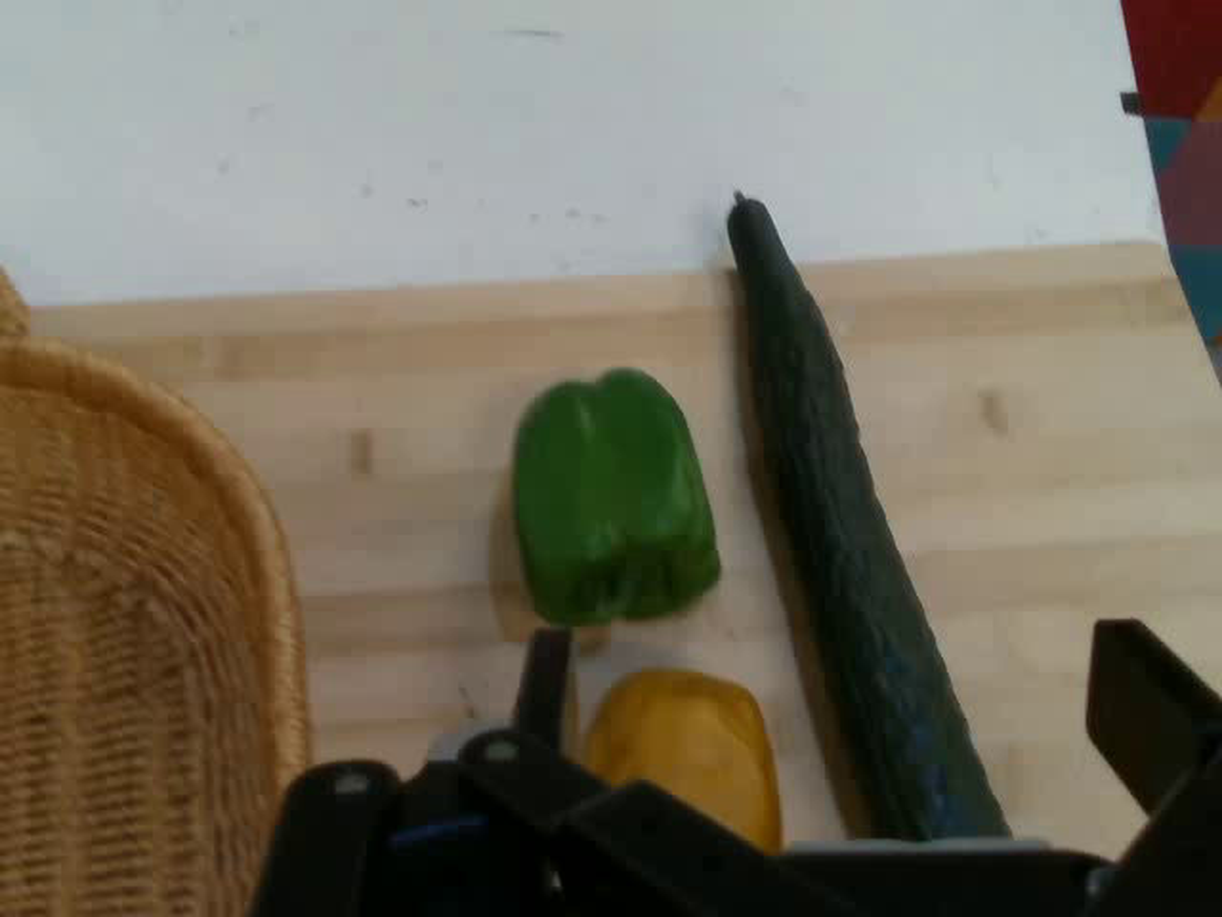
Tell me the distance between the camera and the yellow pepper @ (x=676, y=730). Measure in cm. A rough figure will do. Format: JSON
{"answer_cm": 35}
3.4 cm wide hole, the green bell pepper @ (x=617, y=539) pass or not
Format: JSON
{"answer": false}
